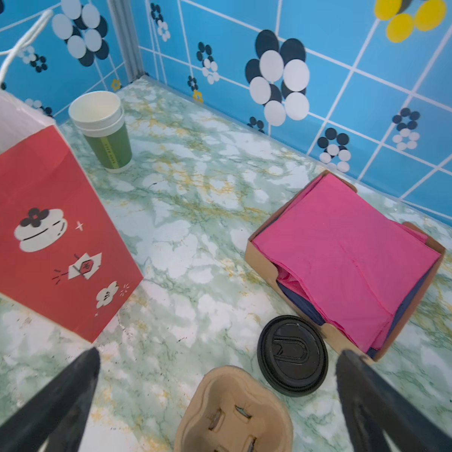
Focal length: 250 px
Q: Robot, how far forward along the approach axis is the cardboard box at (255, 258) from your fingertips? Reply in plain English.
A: Around 0.261 m forward.
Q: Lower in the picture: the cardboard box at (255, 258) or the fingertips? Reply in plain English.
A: The fingertips are lower in the picture.
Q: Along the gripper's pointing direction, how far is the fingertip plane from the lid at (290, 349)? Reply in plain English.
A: 0.164 m along the approach axis.
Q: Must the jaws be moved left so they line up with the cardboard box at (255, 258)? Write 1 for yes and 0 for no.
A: 0
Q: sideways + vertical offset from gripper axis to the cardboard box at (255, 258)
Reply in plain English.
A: Shift 0.066 m right and 0.132 m down.
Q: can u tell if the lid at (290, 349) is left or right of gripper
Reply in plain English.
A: Right.
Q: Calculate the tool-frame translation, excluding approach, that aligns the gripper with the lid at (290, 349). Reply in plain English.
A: The gripper should go 0.103 m right and 0.199 m down.
